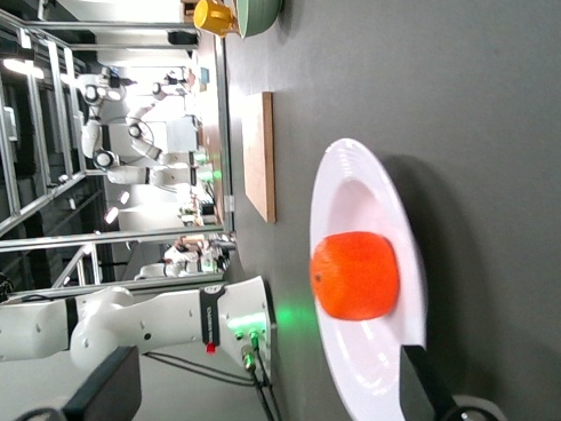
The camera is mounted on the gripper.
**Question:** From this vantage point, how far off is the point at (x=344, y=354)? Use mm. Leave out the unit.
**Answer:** 385

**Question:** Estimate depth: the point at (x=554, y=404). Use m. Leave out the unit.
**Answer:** 0.191

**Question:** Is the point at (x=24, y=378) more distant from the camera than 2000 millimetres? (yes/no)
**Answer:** no

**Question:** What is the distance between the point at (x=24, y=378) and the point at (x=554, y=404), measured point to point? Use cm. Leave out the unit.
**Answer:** 118.4

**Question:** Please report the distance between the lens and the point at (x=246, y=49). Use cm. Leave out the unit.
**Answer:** 103.2

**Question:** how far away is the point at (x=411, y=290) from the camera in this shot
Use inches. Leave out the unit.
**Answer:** 9.5

